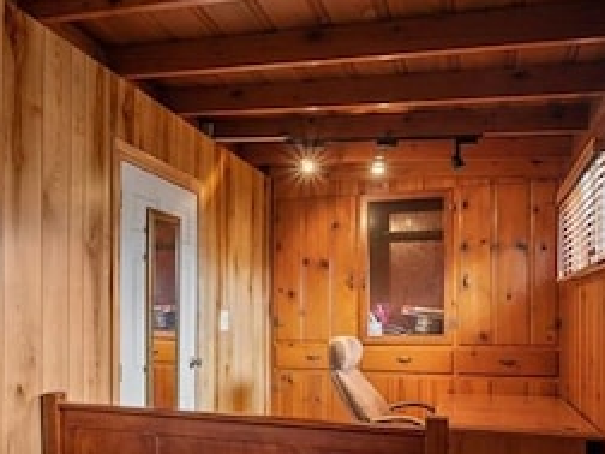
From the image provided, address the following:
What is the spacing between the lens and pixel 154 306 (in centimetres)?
329

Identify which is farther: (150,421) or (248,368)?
(248,368)

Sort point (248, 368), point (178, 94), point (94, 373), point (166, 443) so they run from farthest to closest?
point (248, 368) → point (178, 94) → point (94, 373) → point (166, 443)

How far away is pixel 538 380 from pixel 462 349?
53 centimetres

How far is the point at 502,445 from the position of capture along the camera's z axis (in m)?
3.21

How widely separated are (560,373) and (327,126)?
2279 mm

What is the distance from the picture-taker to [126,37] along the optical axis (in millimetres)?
3074

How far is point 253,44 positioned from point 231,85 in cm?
67

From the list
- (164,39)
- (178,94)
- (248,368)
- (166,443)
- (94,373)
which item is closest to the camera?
(166,443)

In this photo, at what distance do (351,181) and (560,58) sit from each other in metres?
1.90

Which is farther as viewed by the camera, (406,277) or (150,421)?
(406,277)

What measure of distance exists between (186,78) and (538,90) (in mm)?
1740

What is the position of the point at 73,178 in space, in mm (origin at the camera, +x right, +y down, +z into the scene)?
(-934, -191, 2596)

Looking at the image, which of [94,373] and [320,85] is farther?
[320,85]

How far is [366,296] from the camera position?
5060mm

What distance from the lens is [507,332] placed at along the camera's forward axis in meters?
4.79

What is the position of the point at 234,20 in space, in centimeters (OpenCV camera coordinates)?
(-32, -86, 295)

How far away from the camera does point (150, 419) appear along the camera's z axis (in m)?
2.11

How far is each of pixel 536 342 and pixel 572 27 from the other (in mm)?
2501

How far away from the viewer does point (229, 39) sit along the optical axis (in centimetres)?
310

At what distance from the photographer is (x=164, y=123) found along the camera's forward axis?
3.51m

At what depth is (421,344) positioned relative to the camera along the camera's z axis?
16.1 ft

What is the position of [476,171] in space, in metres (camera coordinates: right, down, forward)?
(1.16, -0.35, 4.92)
